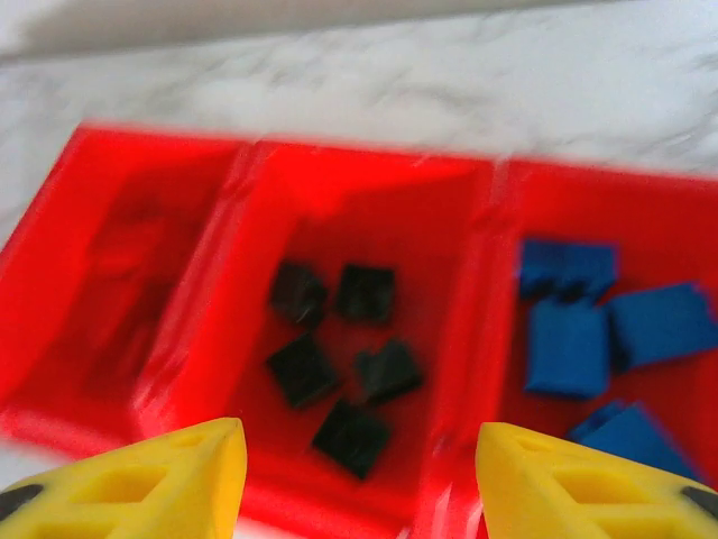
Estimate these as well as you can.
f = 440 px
Q1. If a conveyor moved the blue brick at pixel (632,435) sideways until it reached the gripper, would it carry the blue brick at pixel (632,435) right or left in the camera image?
[A] left
[B] right
A1. A

Q2. If a plan requires the blue brick at pixel (632,435) to be left of the gripper in the camera view, is that requirement met?
[A] yes
[B] no
A2. B

